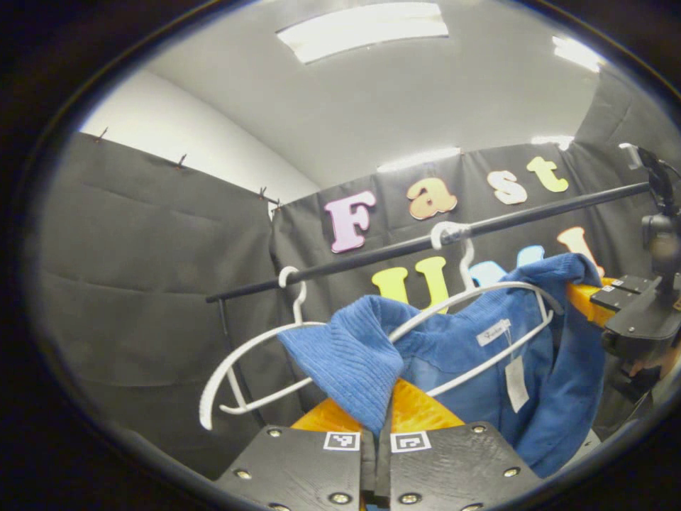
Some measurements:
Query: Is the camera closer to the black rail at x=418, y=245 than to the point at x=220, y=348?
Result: Yes.
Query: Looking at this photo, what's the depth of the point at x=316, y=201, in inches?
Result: 58.1 in.
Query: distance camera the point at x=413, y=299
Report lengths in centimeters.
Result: 99.1 cm.
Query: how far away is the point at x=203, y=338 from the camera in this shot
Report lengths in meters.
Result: 0.817 m.
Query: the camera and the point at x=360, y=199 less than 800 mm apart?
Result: No.
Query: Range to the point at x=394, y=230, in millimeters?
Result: 1153 mm.
